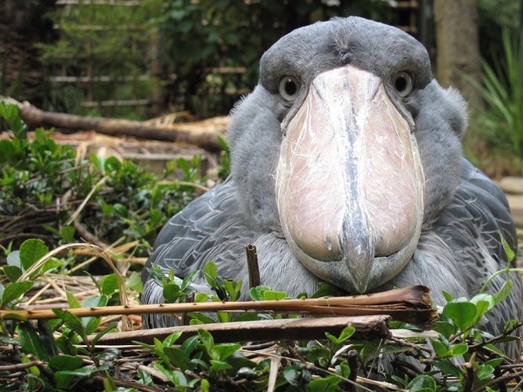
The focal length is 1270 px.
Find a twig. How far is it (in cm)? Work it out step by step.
Position in the image: (354, 303)
Edge pixels: (0, 310), (429, 303)
Size in the image = √((429 − 0)² + (310 − 303)²) = 429 px
Physical size ≈ 42.8 cm
Distance = focal length × physical size / size in the image = 1270 × 42.8 / 429 = 126.7 cm
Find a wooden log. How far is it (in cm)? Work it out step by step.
Position in the image: (262, 329)
Edge pixels: (93, 343), (387, 325)
Size in the image = √((387 − 93)² + (343 − 325)²) = 295 px
Physical size ≈ 29.0 cm
Distance = focal length × physical size / size in the image = 1270 × 29.0 / 295 = 124.8 cm
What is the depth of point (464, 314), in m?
1.286
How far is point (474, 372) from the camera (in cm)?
127.8
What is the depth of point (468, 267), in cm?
178.7
